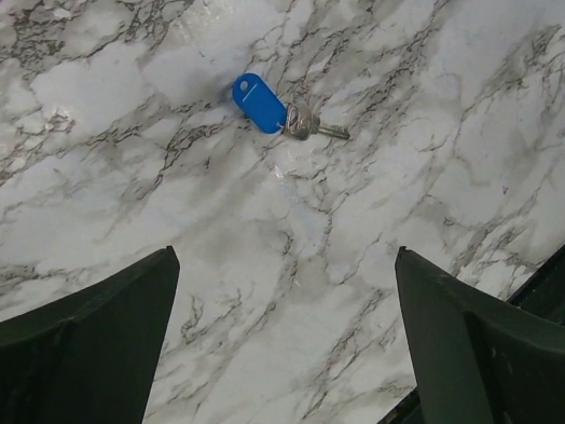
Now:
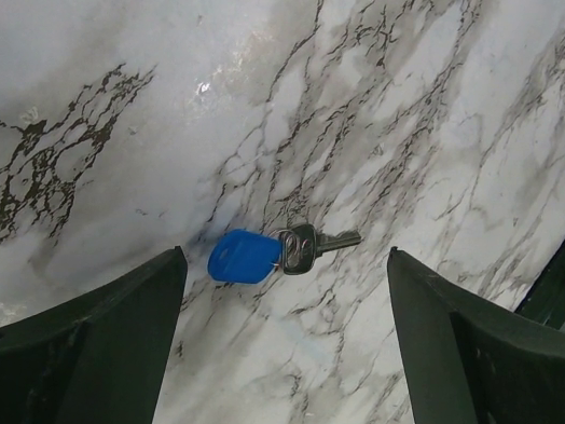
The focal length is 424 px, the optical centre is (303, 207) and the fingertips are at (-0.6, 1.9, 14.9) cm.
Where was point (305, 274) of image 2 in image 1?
[302, 143]
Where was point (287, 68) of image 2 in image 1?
out of view
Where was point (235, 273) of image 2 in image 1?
[251, 108]
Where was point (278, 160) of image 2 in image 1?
[291, 52]
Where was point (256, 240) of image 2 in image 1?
[268, 91]
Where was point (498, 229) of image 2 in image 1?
[486, 189]
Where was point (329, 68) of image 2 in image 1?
[331, 3]
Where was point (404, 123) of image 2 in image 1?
[389, 59]
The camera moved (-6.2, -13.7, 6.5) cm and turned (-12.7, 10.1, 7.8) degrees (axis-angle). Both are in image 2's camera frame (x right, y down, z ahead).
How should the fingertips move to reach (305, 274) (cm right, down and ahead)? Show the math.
Same point in image 1: (302, 143)
Lens distortion: small
With the camera's turn undone = (302, 143) rotated by (12.7, -10.1, -7.8) degrees = (208, 46)
Shift in y = 46 − 274 = -228 px
Pixels from centre = 46 − 207 = -161 px
Depth = (focal length × move down − pixels from centre × move ahead) ÷ shift = (424 × (-13.7) − (-161) × 6.5) ÷ (-228) = (-5808.8 − (-1046.5)) ÷ (-228) = -4762.3 ÷ (-228) = 20.9 cm
Right of the camera = (x − centre x) × depth ÷ focal length = (305 − 303) × 20.9 ÷ 424 = 0.1 cm
Down from the camera = (y − centre y) × depth ÷ focal length = (274 − 207) × 20.9 ÷ 424 = 3.3 cm
From the fingertips = (right, down, depth) − fingertips = (0.1, 3.3, 20.9) − (-0.6, 1.9, 14.9) = (0.7, 1.4, 6.0) cm
Between the fingers? no
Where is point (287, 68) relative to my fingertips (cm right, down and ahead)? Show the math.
Same point in image 1: out of view, so can't triangulate
Estimated depth ≈ 16.8 cm
Right of the camera = (x − centre x) × depth ÷ focal length = (287 − 303) × 16.8 ÷ 424 = -0.6 cm
Down from the camera = (y − centre y) × depth ÷ focal length = (68 − 207) × 16.8 ÷ 424 = -5.5 cm
From the fingertips = (right, down, depth) − fingertips = (-0.6, -5.5, 16.8) − (-0.6, 1.9, 14.9) = (0.0, -7.4, 1.9) cm
Between the fingers? no
